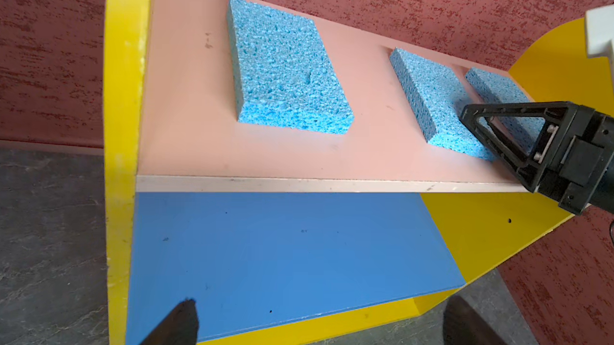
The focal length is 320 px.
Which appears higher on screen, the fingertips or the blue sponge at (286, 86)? the blue sponge at (286, 86)
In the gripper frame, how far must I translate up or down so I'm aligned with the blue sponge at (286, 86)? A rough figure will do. up 17 millimeters
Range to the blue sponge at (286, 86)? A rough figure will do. 212 millimeters
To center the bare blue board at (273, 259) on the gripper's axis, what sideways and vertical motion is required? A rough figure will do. left 61 millimeters / down 251 millimeters
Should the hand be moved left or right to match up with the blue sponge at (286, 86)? left
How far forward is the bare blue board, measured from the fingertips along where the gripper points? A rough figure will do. 251 millimeters
